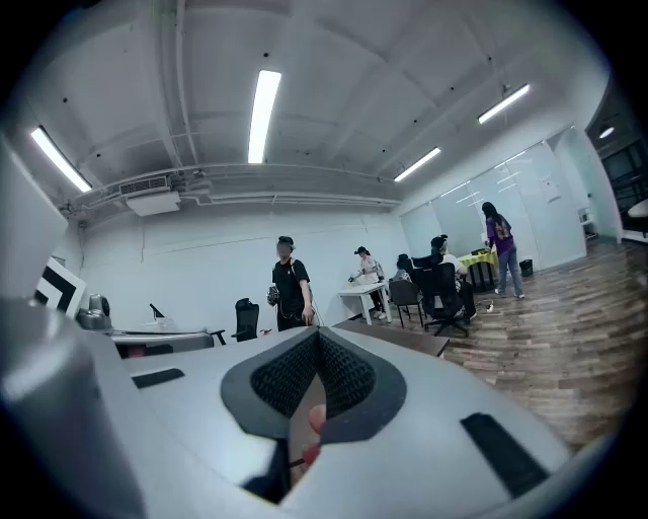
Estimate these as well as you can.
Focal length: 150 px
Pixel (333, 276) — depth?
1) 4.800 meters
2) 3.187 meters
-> 2
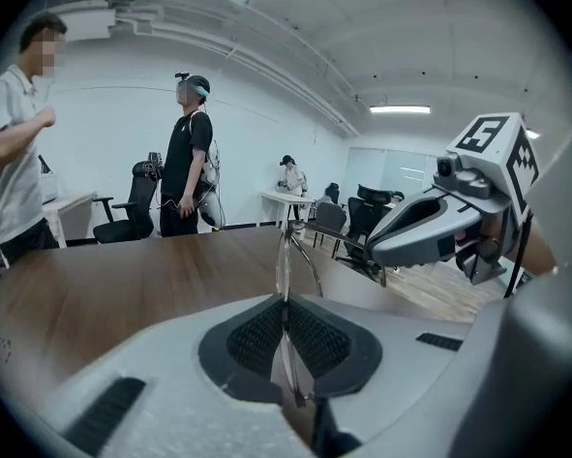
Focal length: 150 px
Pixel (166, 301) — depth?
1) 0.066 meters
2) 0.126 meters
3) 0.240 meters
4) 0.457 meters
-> 3
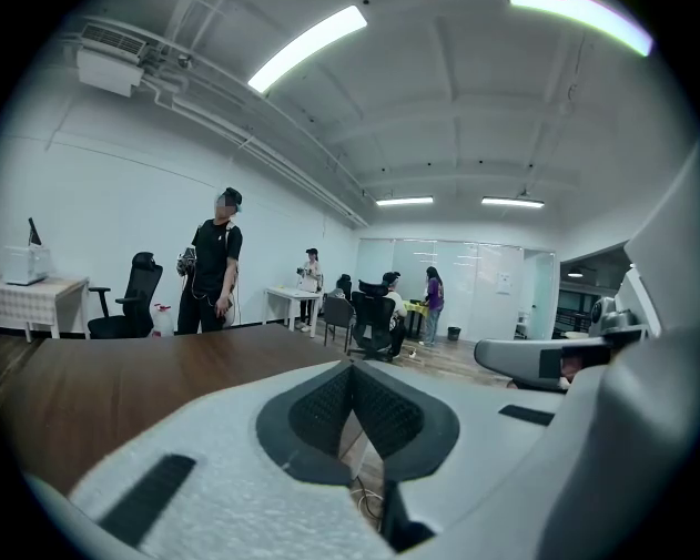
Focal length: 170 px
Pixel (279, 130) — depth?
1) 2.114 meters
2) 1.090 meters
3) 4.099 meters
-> 1
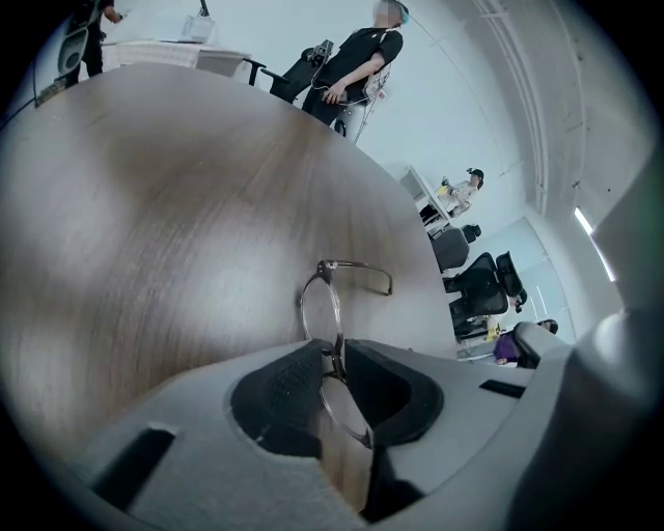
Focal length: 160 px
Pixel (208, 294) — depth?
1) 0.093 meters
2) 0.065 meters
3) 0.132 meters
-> 1
